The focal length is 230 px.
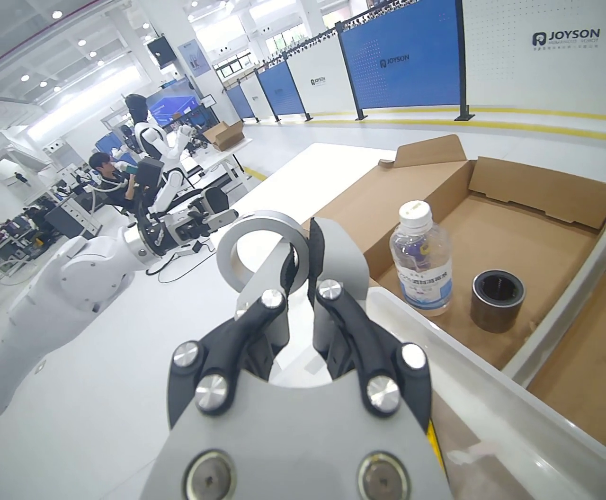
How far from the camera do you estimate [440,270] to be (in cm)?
25.0

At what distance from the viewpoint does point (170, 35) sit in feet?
14.413

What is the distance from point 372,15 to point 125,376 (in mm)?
3966

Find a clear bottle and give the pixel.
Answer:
(421, 257)

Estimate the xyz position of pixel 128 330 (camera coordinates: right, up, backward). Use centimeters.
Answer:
(-165.1, -85.2, -207.4)

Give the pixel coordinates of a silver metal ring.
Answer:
(262, 251)

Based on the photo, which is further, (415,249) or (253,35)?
(253,35)

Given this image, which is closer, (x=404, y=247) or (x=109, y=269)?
(x=404, y=247)

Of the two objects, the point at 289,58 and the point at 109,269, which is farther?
the point at 289,58

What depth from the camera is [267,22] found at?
16.101 feet

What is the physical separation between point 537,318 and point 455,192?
245mm

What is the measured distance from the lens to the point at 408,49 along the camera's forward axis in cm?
209.0

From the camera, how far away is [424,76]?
7.056 feet

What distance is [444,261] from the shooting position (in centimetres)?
24.5

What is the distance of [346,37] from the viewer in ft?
8.288

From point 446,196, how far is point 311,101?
4.219 metres

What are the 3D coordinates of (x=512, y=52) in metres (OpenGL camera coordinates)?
(1.550, 1.379, -1.477)

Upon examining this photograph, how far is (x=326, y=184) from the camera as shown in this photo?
2.327 feet

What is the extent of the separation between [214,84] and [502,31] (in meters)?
5.610
